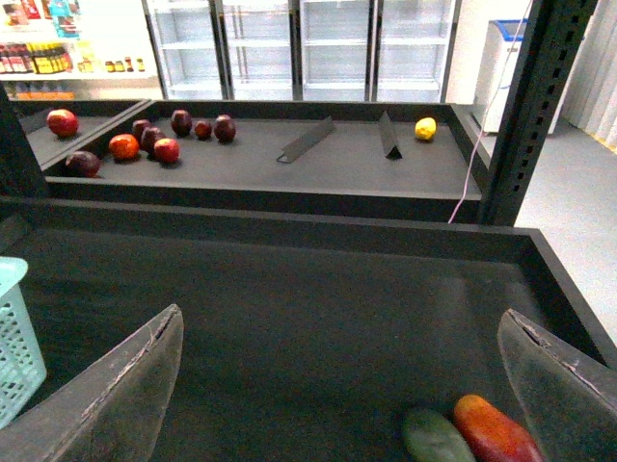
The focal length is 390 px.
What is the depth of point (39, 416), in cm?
6.2
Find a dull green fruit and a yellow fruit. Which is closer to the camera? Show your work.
Dull green fruit: pixel (434, 438), depth ~ 44.3 cm
Yellow fruit: pixel (424, 128), depth ~ 140.5 cm
Depths: 44.3 < 140.5
Answer: dull green fruit
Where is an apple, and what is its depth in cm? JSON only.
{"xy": [166, 150], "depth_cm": 125.3}
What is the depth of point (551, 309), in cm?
64.2
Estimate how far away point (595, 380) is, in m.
0.072
